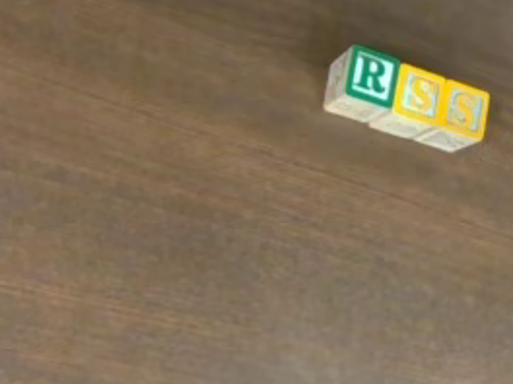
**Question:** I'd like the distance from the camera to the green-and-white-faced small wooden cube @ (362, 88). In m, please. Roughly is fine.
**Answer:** roughly 0.35 metres

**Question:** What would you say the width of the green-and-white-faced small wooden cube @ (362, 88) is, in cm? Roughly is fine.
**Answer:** roughly 4 centimetres

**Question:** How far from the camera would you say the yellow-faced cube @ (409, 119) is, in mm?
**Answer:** roughly 359 millimetres

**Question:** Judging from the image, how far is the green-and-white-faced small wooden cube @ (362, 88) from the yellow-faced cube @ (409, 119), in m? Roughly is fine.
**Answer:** roughly 0.03 metres

